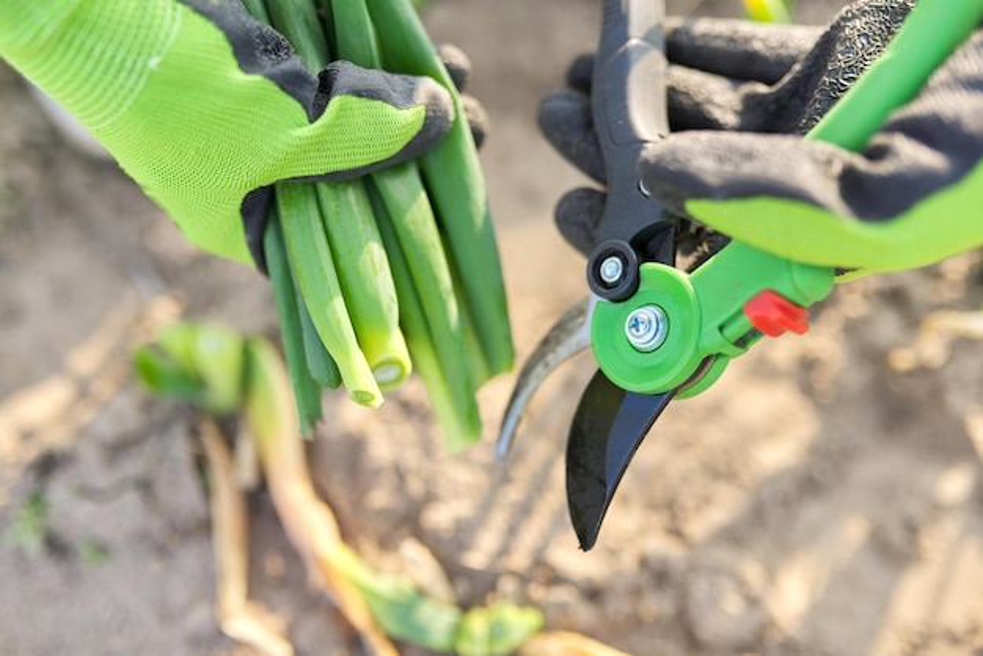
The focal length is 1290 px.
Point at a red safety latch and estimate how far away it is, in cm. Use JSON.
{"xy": [776, 314], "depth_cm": 33.9}
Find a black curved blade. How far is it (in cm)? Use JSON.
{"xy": [605, 449], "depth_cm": 39.3}
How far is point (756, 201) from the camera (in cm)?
31.9
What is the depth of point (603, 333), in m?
0.376
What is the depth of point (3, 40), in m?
0.335
